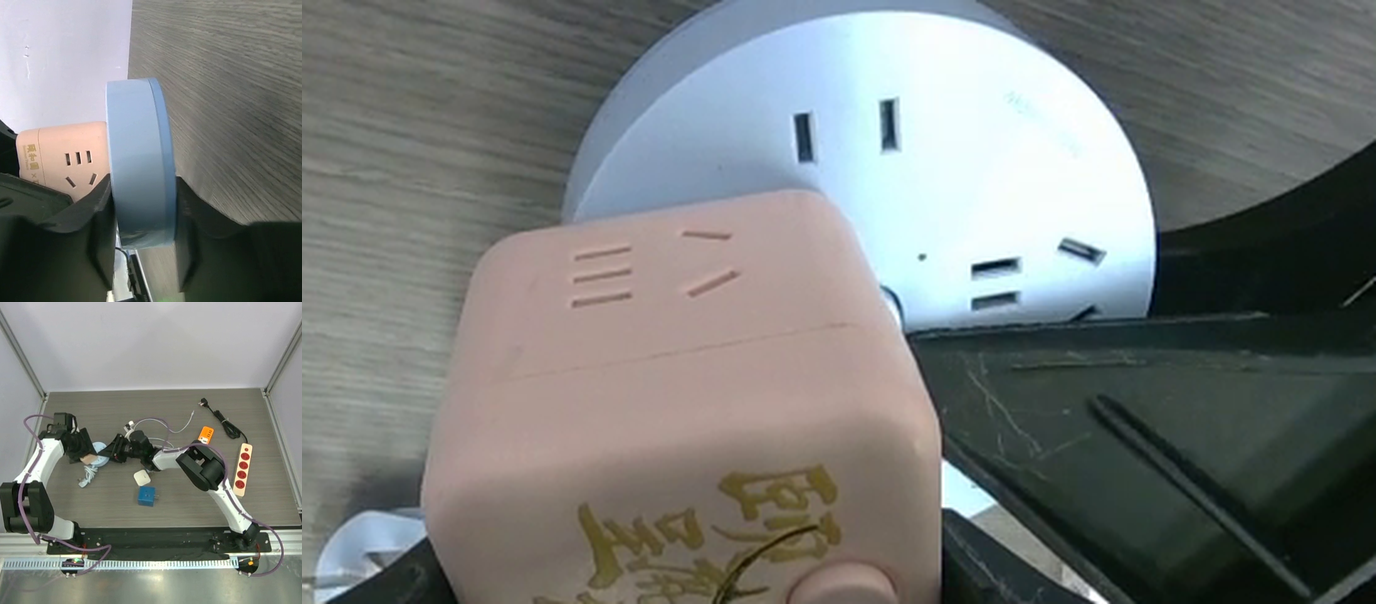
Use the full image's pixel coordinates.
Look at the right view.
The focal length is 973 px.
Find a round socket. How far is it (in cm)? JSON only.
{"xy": [941, 119], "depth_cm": 14.4}
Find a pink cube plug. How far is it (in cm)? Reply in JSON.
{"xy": [694, 465], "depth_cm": 9.9}
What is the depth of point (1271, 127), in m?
0.267
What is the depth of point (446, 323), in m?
0.223
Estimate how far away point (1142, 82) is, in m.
0.249
